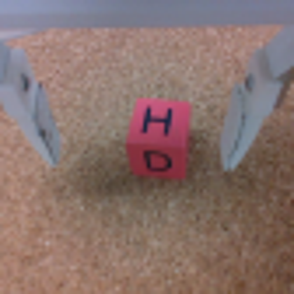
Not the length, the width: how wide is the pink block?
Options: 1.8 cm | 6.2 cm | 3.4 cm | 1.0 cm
3.4 cm
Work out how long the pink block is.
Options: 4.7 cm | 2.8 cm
4.7 cm
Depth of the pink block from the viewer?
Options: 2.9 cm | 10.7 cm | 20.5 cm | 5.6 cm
20.5 cm
